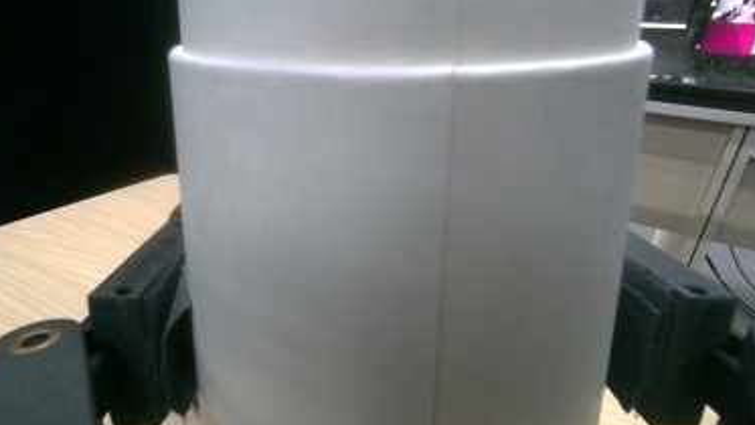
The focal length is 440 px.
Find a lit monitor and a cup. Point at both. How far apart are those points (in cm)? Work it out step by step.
Lit monitor: pixel (737, 5), depth ≈ 144.0 cm
Cup: pixel (403, 211), depth ≈ 4.6 cm
Difference in the image plane ≈ 143.8 cm
Depth difference = 144.0 − 4.6 = 139.4 cm
Straight-line distance = √(difference in the image plane² + depth difference²) = √(143.8² + 139.4²) = 200.3 cm
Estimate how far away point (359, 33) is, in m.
0.042
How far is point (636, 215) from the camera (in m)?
1.433
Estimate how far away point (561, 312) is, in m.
0.054
